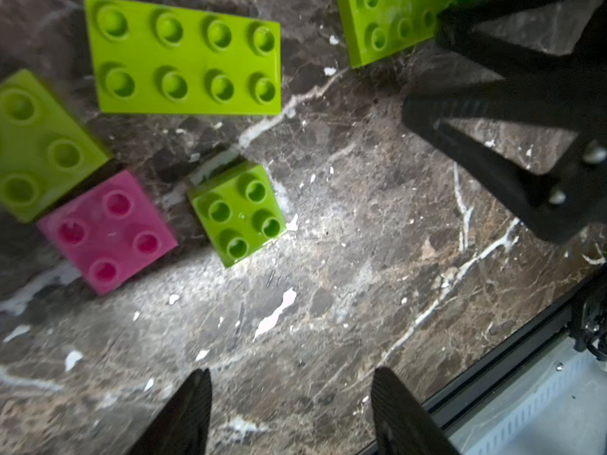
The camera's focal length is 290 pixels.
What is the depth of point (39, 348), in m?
0.119
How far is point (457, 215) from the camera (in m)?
0.207
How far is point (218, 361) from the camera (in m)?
0.154
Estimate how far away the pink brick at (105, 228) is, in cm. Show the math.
True size: about 3.0 cm
Edges: (82, 195), (135, 272)
Apparent size = sqrt((135 - 82)^2 + (272 - 195)^2) = 93 px
Distance from the camera = focal length * true size / apparent size = 290 * 3.0 / 93 = 9.4 cm
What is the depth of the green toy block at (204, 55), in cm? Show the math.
True size: about 6.3 cm
Edges: (91, 54), (279, 56)
Apparent size = sqrt((279 - 91)^2 + (56 - 54)^2) = 188 px
Distance from the camera = focal length * true size / apparent size = 290 * 6.3 / 188 = 9.7 cm
